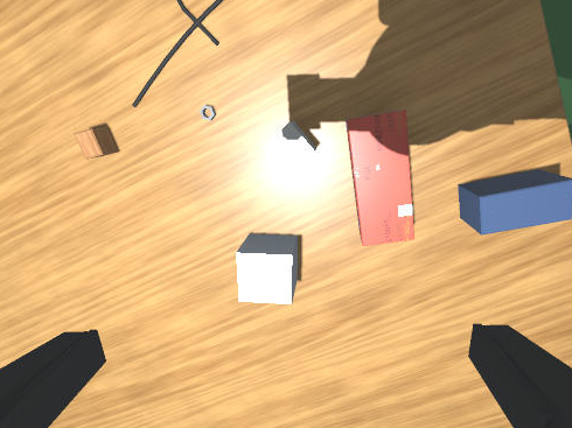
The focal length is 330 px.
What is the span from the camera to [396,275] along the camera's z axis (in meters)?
0.373

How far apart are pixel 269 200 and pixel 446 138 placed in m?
0.193

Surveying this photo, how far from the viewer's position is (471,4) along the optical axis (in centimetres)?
29.3

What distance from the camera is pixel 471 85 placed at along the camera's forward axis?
0.310m

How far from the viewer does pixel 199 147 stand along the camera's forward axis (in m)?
0.363

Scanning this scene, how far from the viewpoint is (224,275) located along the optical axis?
40.2cm

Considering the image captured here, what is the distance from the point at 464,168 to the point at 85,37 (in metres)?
0.391

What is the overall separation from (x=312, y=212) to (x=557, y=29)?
3.734 ft

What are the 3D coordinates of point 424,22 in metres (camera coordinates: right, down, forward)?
(0.125, -0.171, 0.302)

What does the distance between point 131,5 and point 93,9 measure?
0.037 meters

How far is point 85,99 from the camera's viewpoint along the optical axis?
0.365 metres

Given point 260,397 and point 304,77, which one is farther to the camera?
point 260,397

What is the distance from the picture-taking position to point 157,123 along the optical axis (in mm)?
361

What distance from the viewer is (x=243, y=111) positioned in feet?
1.135

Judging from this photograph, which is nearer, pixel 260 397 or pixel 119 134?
pixel 119 134

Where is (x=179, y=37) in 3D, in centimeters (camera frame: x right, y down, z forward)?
(-9.9, -16.5, 33.6)

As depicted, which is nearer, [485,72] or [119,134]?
[485,72]
